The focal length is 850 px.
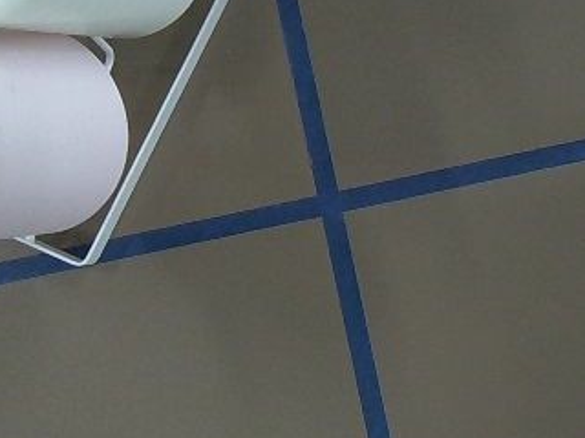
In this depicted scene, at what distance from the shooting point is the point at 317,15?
0.395m

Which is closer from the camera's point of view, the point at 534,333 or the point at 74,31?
the point at 74,31

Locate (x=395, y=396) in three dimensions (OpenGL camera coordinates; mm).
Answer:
(47, -82, -388)

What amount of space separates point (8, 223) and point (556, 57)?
249 mm

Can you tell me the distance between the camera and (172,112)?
399mm

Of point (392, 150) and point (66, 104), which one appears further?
point (392, 150)

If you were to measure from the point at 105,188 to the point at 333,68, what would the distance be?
135 mm

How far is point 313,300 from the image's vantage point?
0.392 metres

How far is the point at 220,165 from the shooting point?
0.397m

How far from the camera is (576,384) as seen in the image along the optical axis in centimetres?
38.1

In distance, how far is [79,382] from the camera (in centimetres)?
40.0

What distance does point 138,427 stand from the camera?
397 millimetres

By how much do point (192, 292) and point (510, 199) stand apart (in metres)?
0.152

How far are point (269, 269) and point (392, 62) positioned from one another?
11.1 centimetres

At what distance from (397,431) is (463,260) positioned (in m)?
0.084

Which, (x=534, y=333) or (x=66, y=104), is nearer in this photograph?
(x=66, y=104)

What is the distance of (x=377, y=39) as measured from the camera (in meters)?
0.392

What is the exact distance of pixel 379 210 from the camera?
391 mm

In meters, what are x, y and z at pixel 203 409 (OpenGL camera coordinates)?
(-0.039, -0.086, -0.395)

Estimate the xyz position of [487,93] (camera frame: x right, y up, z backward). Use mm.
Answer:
(90, 58, -387)
